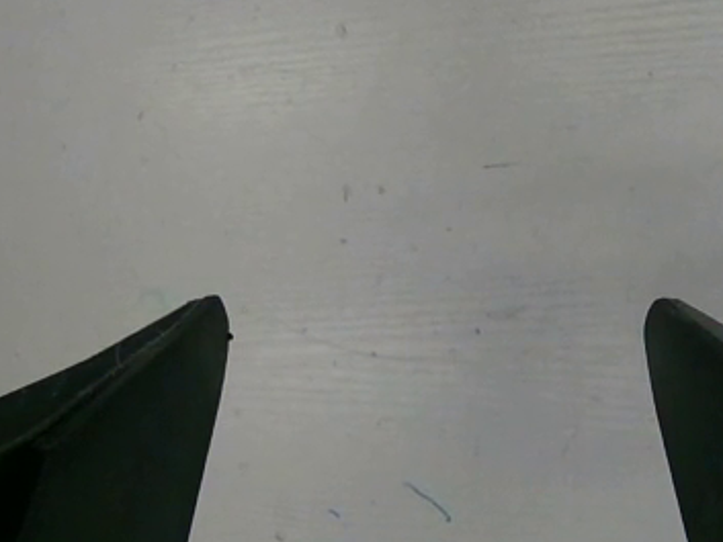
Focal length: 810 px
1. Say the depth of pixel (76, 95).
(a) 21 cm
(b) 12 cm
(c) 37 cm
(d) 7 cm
(c)
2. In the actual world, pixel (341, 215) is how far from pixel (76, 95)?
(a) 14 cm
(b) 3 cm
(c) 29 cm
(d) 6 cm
(a)
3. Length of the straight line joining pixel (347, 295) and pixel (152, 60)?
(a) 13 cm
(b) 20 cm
(a)
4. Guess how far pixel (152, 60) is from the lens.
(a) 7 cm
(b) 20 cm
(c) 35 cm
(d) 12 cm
(c)
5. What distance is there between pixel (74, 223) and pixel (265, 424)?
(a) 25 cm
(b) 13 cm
(b)
